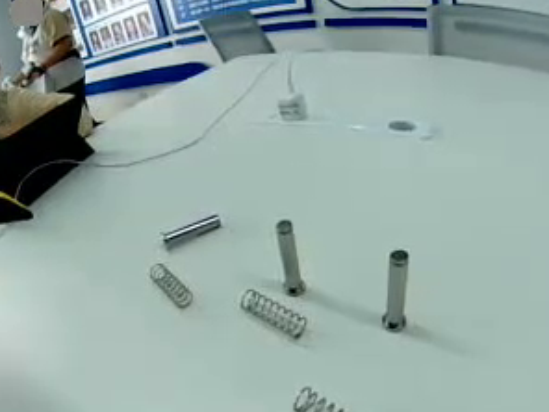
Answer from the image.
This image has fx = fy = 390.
**Question:** How far is it from point 238,82 over to point 459,284?
[A] 1402 mm
[B] 421 mm
[C] 230 mm
[D] 768 mm
**Answer:** D

**Question:** How long would a straight line from point 277,334 to point 370,309 be?
[A] 66 mm
[B] 311 mm
[C] 144 mm
**Answer:** A

**Question:** Guess how far point 277,334 is from the lens.
[A] 538 mm
[B] 250 mm
**Answer:** B

